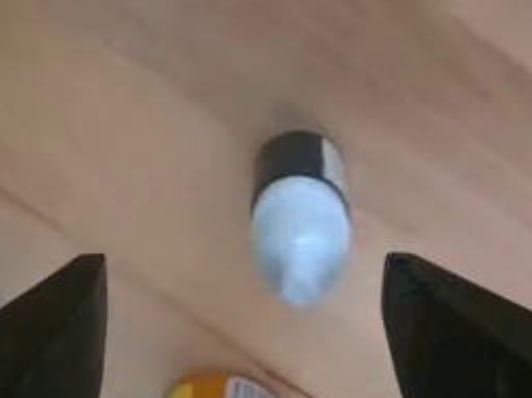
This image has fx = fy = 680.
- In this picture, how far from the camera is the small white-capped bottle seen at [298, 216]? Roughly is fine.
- 12 cm.
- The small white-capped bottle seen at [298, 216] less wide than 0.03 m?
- Yep.
